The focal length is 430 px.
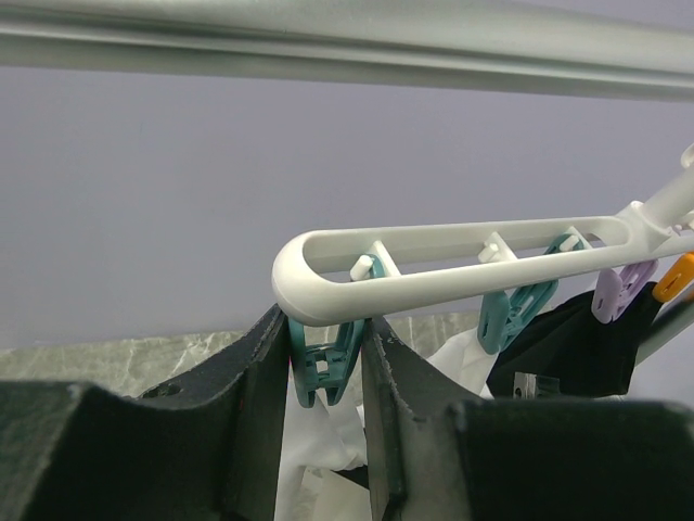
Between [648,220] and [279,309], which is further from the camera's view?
[648,220]

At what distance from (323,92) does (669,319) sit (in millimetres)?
366

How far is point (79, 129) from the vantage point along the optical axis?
373 mm

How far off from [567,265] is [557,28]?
0.08m

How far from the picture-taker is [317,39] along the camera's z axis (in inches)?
3.10

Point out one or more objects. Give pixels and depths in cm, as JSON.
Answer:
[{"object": "teal peg", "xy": [326, 368], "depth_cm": 13.8}]

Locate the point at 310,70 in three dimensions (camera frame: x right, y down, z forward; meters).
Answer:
(-0.007, -0.039, 0.085)

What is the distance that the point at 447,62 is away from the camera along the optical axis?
0.09 m

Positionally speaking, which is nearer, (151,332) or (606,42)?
(606,42)

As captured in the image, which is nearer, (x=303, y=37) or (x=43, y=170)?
(x=303, y=37)

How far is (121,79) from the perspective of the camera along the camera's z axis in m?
0.35

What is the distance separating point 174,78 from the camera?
0.36 metres

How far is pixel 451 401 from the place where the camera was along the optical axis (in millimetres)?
73

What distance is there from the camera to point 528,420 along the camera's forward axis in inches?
1.29

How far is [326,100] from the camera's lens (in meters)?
0.41

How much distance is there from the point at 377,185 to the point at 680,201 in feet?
1.14

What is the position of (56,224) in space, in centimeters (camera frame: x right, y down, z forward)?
(-30.0, -4.1, 43.6)

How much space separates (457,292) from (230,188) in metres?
0.38
